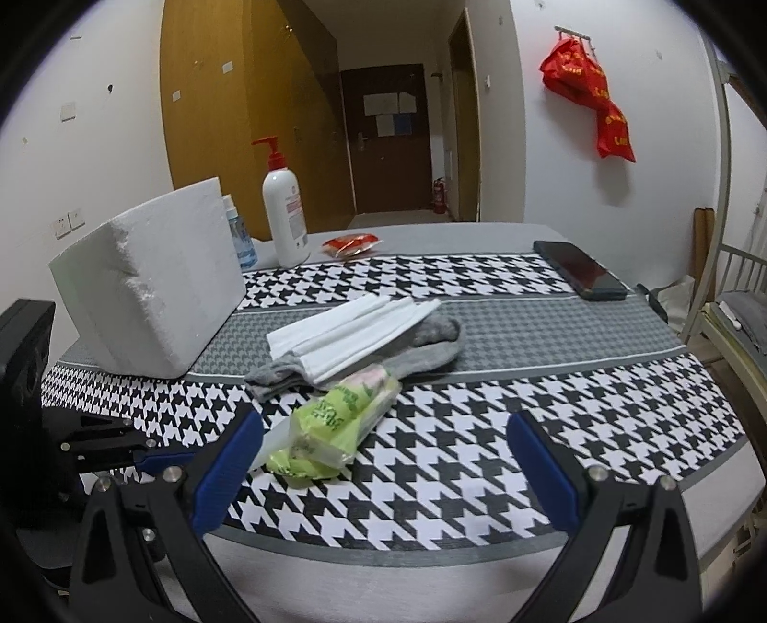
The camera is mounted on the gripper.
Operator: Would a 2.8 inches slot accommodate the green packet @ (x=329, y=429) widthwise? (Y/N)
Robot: Y.
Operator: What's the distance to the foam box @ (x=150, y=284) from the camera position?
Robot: 18.6 centimeters.
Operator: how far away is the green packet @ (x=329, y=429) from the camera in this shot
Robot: 14.1 centimeters.
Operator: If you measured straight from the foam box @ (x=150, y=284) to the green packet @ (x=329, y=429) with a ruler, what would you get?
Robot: 19.4 centimeters.
